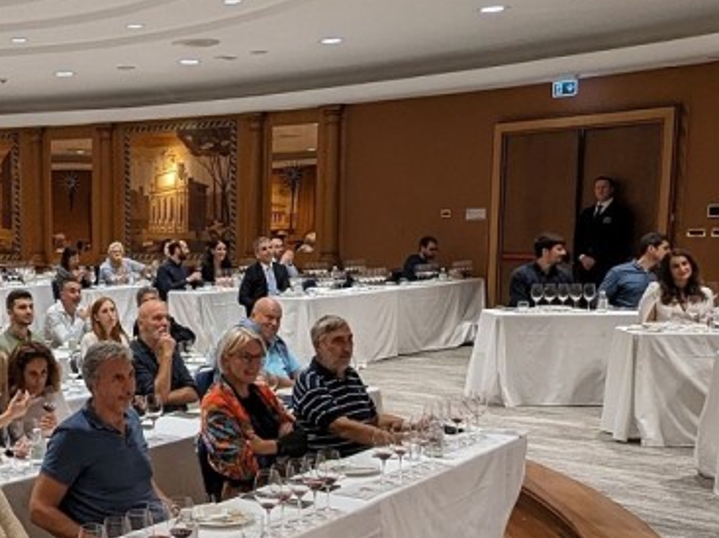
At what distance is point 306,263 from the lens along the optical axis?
1678 cm

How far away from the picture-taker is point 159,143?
705 inches

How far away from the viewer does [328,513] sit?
4109 mm

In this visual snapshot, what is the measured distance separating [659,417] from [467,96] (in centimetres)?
834

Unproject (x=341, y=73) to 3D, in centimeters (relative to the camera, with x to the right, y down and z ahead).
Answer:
(-34, -255, 1498)

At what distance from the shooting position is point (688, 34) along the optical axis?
12.6 metres

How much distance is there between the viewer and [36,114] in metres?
17.1

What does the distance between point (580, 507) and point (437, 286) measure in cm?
800

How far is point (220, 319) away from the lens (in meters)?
13.0

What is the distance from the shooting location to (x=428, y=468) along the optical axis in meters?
4.97

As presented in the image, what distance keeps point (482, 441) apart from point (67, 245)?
13.4 meters

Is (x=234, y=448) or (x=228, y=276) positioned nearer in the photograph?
(x=234, y=448)

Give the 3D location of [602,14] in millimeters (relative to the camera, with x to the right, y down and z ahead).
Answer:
(2221, -2468, 12073)

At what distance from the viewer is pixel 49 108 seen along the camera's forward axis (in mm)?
16982

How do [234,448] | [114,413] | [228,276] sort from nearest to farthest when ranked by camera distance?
[114,413]
[234,448]
[228,276]

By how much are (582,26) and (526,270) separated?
9.46 ft

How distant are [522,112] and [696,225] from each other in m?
2.71

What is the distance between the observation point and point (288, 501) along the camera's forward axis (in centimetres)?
410

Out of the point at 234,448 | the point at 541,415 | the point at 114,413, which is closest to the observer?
the point at 114,413

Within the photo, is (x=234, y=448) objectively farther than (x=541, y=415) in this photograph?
No

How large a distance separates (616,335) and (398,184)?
26.7 ft

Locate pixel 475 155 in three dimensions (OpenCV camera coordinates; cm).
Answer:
(143, -152, 1616)
